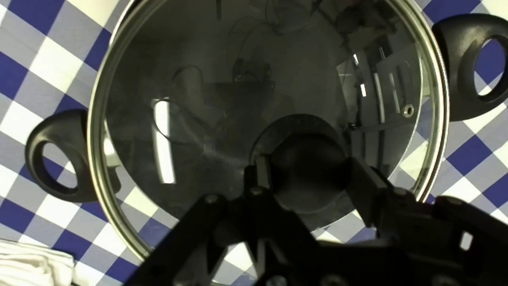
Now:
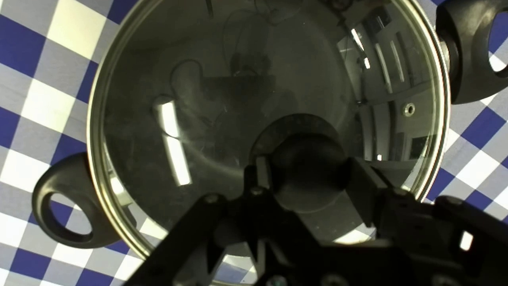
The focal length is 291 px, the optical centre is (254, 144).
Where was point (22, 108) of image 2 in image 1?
[31, 63]
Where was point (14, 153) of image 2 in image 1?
[17, 105]
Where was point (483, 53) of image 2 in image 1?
[470, 75]
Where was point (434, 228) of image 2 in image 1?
on the gripper
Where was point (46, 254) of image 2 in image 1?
[31, 209]
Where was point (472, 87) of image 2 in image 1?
[455, 106]
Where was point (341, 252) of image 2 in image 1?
on the gripper
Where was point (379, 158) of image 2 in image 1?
hidden
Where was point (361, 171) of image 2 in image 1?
on the gripper
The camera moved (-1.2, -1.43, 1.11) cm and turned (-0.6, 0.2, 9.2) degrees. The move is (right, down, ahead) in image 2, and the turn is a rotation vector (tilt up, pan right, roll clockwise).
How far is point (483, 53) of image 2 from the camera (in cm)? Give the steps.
Match in image 1: (470, 75)
Lens distortion: small
Corrected for the turn = (470, 75) rotated by (0.6, -0.2, -9.2) degrees = (455, 38)
Disparity in x = 455 - 483 = -28 px
Pixels from centre = 455 - 254 = 201 px
Depth = (focal length * move right - pixels from centre * move ahead) / disparity = (291 * (-1.2) - 201 * 1.11) / (-28) = (-349.2 - 223.11) / (-28) = -572.31 / (-28) = 20.4 cm
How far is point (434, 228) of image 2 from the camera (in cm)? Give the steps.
Match in image 1: it moves with the camera, so can't triangulate
Estimated depth ≈ 9.6 cm
